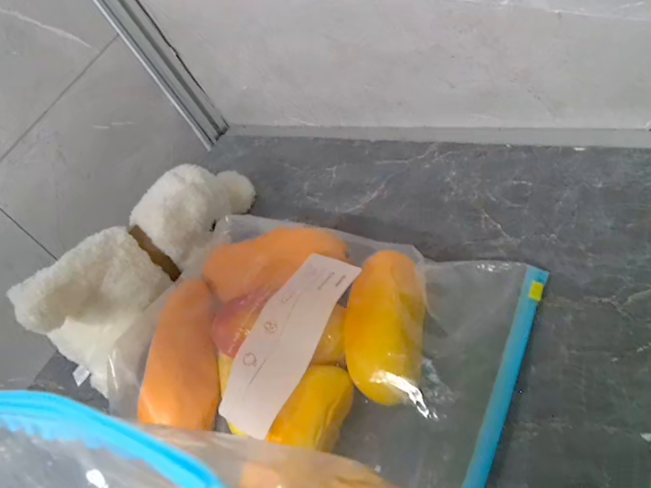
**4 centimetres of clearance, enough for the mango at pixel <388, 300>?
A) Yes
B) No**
B

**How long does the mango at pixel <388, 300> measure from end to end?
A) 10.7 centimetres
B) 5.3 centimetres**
A

